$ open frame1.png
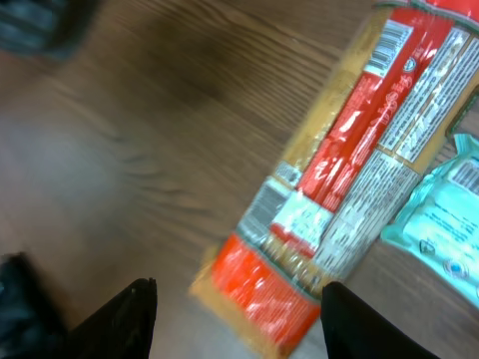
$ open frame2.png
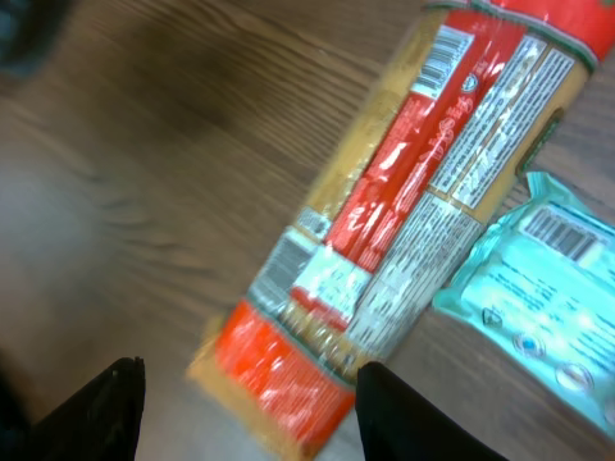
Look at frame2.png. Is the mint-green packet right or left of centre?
right
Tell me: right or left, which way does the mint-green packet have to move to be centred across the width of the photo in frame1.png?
left
